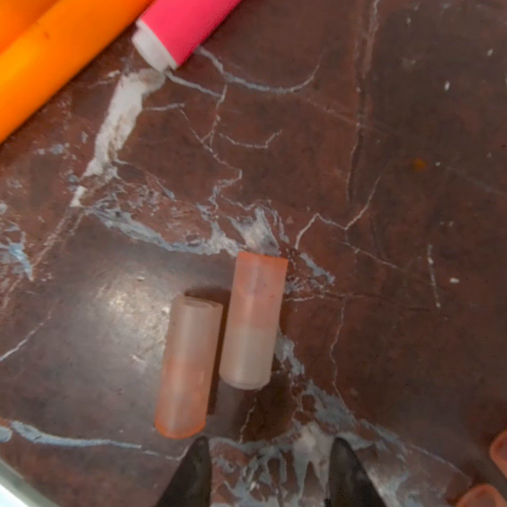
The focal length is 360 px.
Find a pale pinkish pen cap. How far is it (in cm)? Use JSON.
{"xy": [194, 320], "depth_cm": 10.3}
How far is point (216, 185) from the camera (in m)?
0.115
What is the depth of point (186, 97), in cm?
11.5
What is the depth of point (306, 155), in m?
0.113
